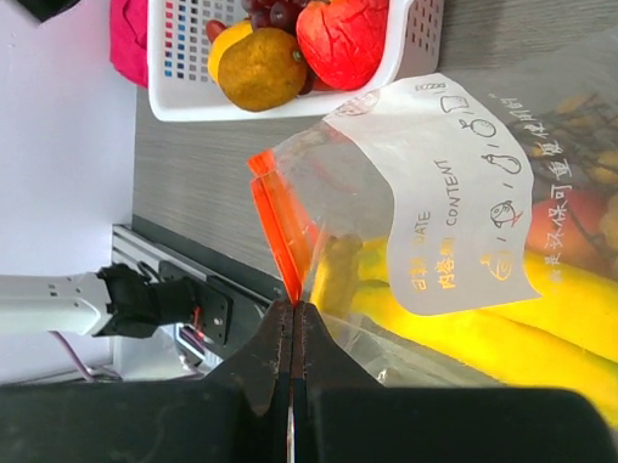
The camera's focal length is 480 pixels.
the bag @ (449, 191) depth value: 164 mm
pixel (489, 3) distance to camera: 358 mm
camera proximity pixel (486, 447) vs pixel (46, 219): Pixel (486, 447)
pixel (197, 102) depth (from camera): 540 mm
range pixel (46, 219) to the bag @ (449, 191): 835 mm
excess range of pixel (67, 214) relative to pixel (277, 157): 676 mm
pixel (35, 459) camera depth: 31 mm
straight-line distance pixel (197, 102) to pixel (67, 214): 449 mm
